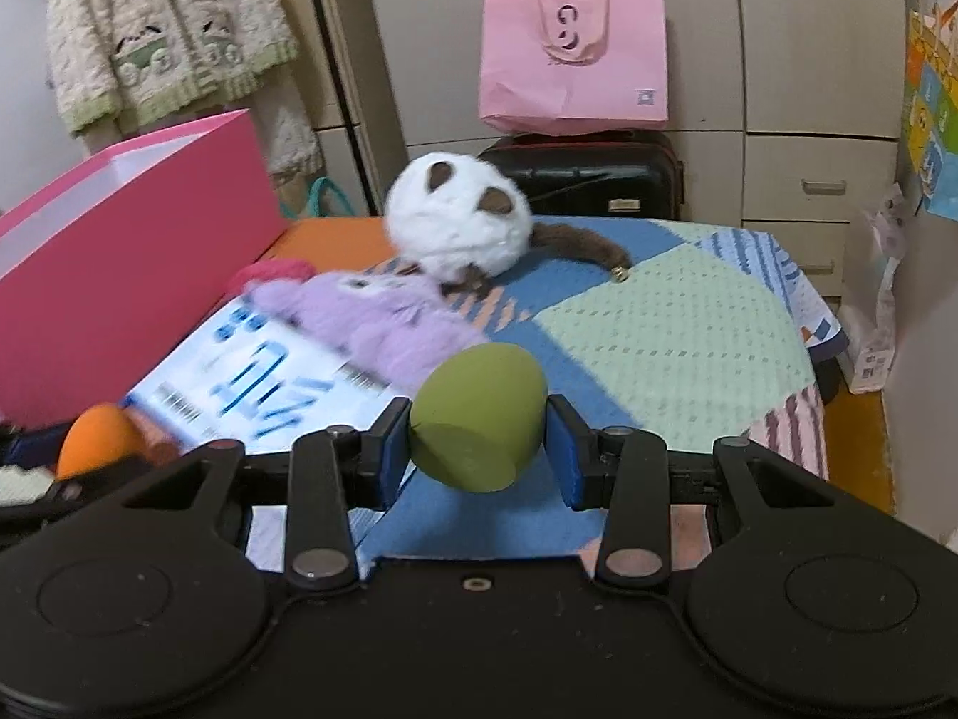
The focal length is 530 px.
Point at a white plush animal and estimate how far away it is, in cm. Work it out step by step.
Position in the image: (459, 219)
Opposite edges: (401, 172), (511, 266)
Apparent size = √((511 − 401)² + (266 − 172)²) = 145 px
Real size ≈ 8.3 cm
Distance from the camera = focal length × real size / apparent size = 530 × 8.3 / 145 = 30.3 cm
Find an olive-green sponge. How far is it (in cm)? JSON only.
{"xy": [479, 412], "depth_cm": 12.9}
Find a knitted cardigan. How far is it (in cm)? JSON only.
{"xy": [162, 0], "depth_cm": 82.0}
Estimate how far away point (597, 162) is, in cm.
81.0
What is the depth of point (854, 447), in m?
0.830
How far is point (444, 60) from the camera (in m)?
0.984
